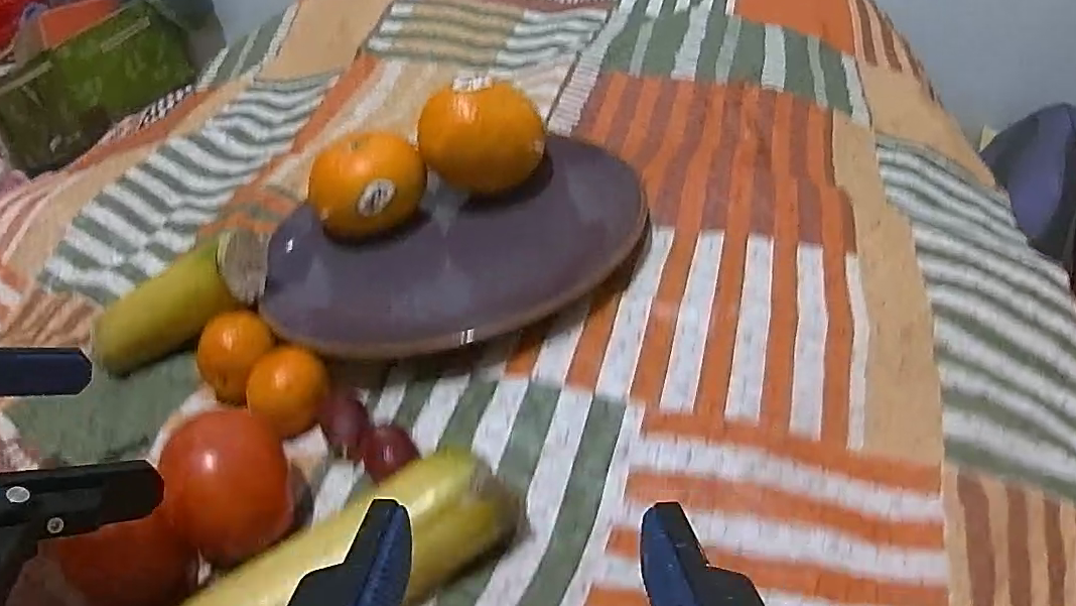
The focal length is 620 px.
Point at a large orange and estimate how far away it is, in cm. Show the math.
Position in the image: (480, 135)
Edge pixels: (418, 137), (544, 137)
Span in the image = 544 - 418 = 126 px
Actual span ~ 6.5 cm
Distance = focal length * actual span / span in the image = 620 * 6.5 / 126 = 32.0 cm
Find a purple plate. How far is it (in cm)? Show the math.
Position in the image: (468, 271)
Edge pixels: (261, 309), (646, 204)
Span in the image = sqrt((646 - 261)**2 + (309 - 204)**2) = 399 px
Actual span ~ 18.1 cm
Distance = focal length * actual span / span in the image = 620 * 18.1 / 399 = 28.1 cm
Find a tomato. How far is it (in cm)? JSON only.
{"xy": [133, 567], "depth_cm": 16.5}
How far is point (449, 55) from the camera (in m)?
0.466
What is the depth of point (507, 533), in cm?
19.0
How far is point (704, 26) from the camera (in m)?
0.434
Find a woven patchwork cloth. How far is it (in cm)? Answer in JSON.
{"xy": [832, 353], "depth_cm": 22.2}
